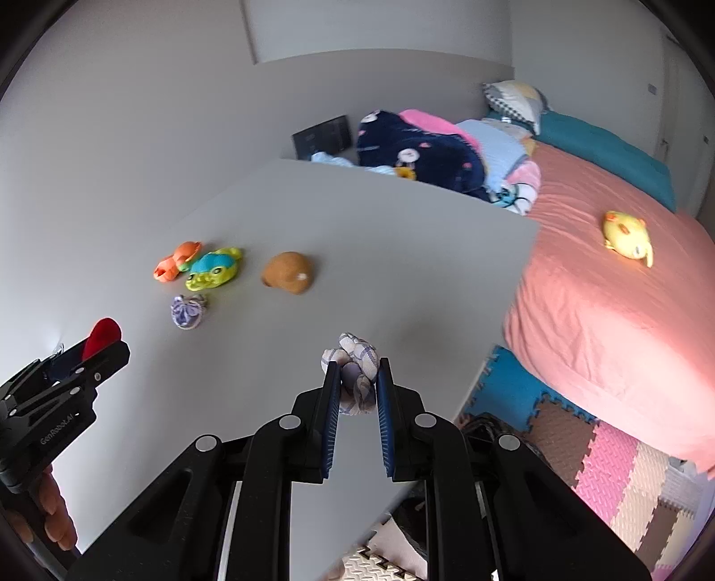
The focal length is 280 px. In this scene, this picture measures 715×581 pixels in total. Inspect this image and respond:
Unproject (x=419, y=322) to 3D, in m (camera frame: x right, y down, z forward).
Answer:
(0.047, 0.016, 0.206)

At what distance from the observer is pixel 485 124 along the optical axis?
81.3 centimetres

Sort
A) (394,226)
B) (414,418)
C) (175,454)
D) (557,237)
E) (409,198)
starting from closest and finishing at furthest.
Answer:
(414,418), (175,454), (394,226), (409,198), (557,237)

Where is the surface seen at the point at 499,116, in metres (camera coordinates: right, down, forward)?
(0.871, -1.138, 1.240)

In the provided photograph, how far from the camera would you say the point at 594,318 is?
51.5 cm

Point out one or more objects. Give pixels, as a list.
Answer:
- pink-sheeted bed [617, 313]

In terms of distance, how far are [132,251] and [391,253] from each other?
42.5 centimetres

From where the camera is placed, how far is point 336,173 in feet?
1.306

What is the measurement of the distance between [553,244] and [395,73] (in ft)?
2.234

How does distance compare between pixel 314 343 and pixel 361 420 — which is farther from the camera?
pixel 314 343

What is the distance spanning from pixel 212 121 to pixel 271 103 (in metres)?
0.128

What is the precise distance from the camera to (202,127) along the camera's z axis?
1.125ft

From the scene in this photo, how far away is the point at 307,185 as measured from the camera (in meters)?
0.385

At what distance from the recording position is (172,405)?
17.9 cm

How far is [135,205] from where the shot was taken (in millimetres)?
317

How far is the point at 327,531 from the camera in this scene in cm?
11.8

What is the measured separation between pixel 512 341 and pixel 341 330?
739 millimetres

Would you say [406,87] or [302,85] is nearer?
[302,85]
